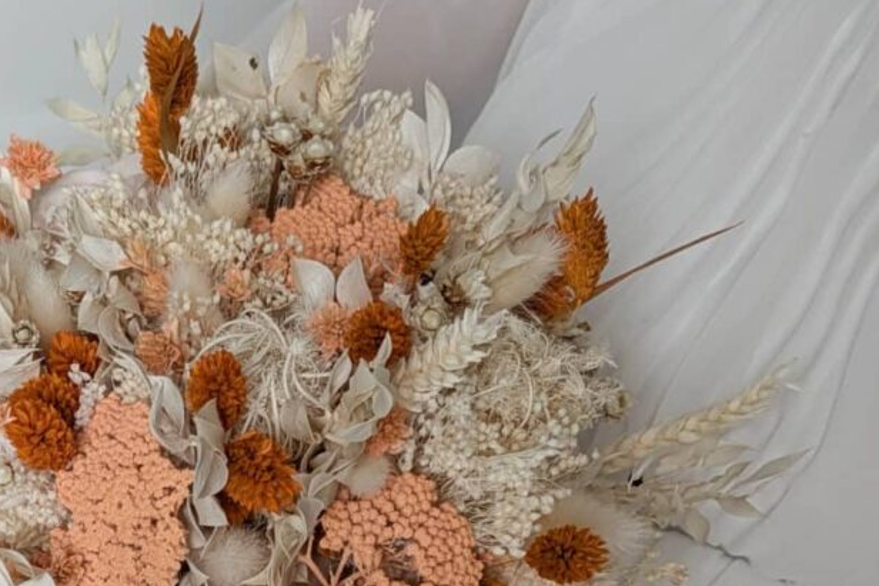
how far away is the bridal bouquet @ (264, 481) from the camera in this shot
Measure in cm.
66.3 centimetres
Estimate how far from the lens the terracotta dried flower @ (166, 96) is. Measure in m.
0.706 metres
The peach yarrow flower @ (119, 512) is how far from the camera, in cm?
67.3 centimetres
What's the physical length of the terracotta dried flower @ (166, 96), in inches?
1.8 inches
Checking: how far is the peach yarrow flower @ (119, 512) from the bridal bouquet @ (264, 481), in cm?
4.3 centimetres
